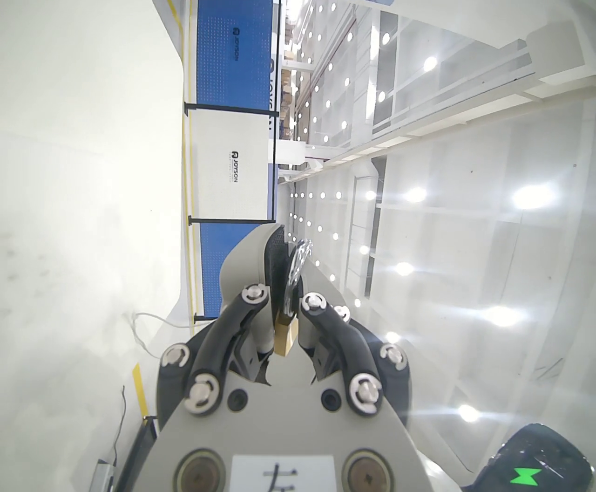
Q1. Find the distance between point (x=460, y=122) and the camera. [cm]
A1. 359 centimeters

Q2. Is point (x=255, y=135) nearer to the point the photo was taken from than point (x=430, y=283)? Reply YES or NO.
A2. YES

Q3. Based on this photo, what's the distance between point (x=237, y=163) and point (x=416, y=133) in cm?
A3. 345 centimeters

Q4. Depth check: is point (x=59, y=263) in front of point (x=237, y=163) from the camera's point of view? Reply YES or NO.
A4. YES

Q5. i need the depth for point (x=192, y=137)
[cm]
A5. 262 centimeters

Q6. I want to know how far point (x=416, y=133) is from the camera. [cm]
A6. 403 centimeters

